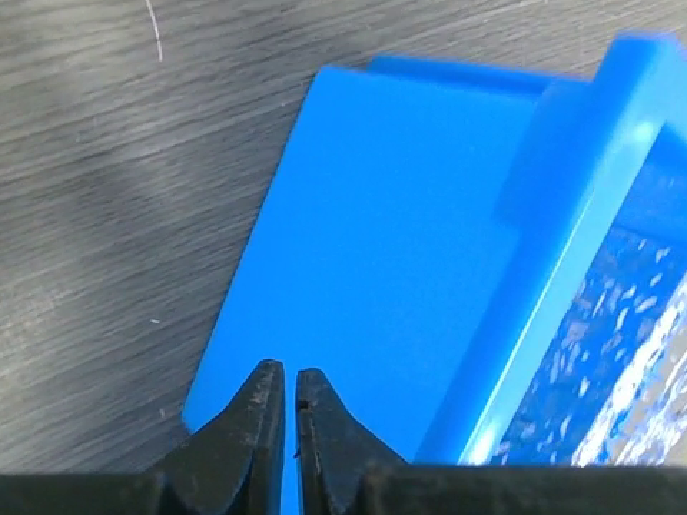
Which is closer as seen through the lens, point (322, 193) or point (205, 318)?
point (322, 193)

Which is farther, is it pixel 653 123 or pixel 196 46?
pixel 196 46

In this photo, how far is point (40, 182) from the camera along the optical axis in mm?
159

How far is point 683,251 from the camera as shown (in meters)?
0.215

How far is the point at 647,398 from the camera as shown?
22.5 cm

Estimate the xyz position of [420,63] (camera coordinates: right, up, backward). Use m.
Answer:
(0.023, 0.060, -0.199)

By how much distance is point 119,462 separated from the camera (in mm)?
205

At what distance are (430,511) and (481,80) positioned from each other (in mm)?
159

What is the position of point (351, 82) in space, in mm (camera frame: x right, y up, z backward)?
(2, 52, -187)

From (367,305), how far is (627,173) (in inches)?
2.63

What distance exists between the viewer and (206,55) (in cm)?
17.6

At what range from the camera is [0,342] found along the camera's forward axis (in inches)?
6.57

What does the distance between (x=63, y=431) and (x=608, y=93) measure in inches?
6.97

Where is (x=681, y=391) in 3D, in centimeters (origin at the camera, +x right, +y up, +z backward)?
(12.9, -5.2, -24.3)

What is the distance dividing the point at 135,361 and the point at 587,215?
141 millimetres

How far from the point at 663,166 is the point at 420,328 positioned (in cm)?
7.4

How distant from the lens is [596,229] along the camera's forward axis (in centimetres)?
13.1

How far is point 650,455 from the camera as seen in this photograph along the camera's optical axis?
0.805 feet

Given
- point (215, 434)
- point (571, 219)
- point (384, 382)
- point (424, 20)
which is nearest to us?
point (215, 434)

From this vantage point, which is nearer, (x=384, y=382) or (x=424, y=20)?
(x=384, y=382)

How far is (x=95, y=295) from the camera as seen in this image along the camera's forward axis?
0.179 m

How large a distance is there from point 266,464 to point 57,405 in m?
0.132

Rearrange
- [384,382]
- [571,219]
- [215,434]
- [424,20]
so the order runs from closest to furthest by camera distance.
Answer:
[215,434], [571,219], [384,382], [424,20]
